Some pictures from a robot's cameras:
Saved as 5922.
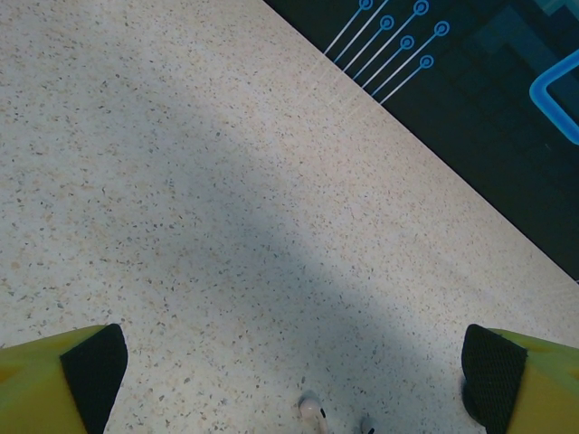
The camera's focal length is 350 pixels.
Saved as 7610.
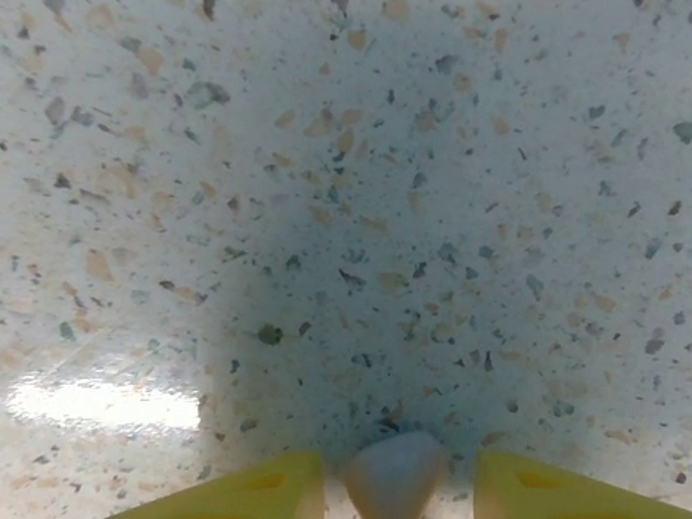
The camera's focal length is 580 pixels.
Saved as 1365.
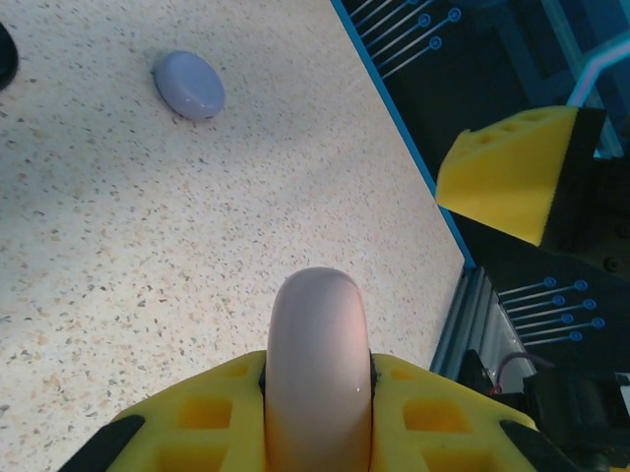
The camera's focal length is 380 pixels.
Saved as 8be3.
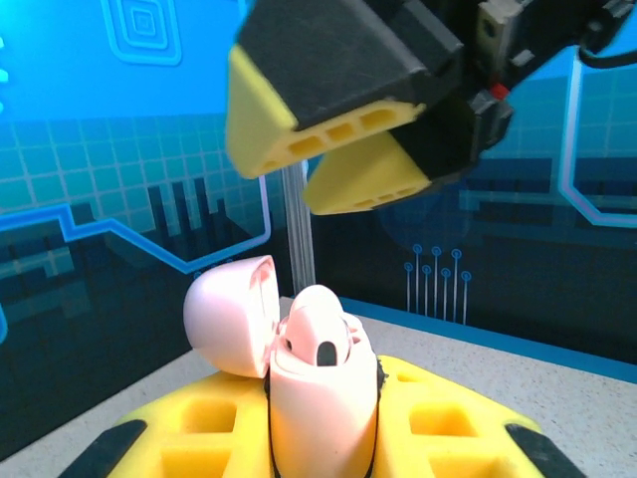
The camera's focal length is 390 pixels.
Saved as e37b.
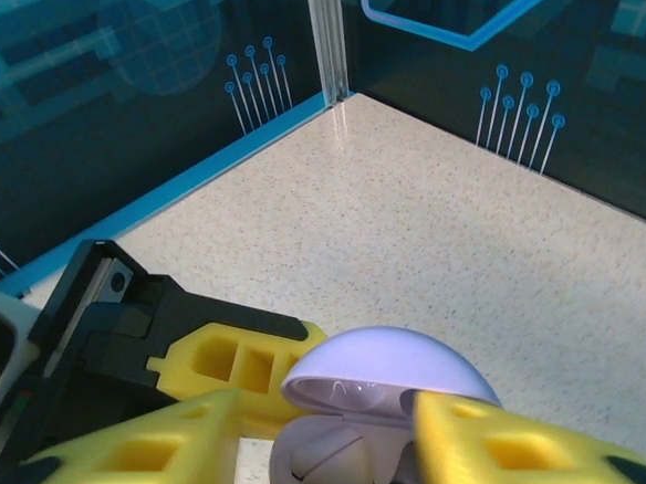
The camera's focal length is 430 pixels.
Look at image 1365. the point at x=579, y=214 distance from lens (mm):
166
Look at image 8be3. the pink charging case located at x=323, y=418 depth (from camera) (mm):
62
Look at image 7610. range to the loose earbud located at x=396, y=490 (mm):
89
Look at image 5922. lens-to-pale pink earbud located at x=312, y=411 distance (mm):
267
